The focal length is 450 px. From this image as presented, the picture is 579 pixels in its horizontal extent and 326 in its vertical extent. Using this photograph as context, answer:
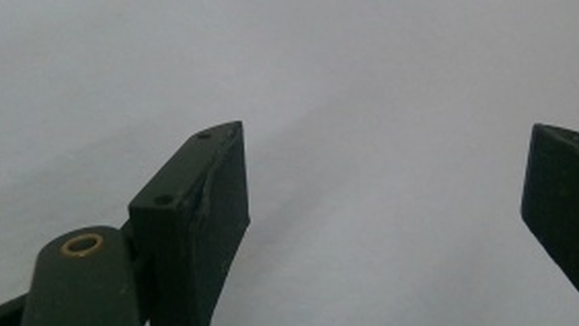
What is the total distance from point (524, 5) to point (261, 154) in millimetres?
197

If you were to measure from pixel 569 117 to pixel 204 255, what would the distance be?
0.218m

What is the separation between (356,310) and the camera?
148 mm

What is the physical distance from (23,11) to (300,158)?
107 mm

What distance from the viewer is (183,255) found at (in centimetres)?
7.2

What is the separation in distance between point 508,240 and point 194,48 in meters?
0.148

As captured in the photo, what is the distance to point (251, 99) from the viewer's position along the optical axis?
171mm

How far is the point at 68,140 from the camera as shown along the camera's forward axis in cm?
14.6

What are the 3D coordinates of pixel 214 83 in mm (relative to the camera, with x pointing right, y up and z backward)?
(-27, 30, -169)

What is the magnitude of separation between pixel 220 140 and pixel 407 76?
0.130 m

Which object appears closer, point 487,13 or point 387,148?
point 387,148

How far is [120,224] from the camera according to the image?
13.9 cm

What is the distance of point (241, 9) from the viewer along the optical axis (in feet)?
0.614

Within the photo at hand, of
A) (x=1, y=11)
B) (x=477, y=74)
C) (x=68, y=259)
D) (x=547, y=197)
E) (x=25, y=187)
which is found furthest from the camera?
(x=477, y=74)

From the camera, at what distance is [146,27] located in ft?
0.561

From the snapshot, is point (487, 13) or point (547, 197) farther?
point (487, 13)

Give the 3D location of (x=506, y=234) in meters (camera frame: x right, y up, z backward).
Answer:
(0.090, -0.030, -0.178)

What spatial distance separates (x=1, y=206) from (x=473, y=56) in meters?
0.203

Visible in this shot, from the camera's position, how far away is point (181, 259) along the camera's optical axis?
73 mm

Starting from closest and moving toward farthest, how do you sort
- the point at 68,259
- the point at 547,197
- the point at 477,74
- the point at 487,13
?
the point at 68,259 → the point at 547,197 → the point at 477,74 → the point at 487,13

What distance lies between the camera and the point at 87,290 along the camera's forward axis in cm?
6.2

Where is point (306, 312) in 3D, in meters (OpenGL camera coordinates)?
(0.006, -0.048, -0.144)
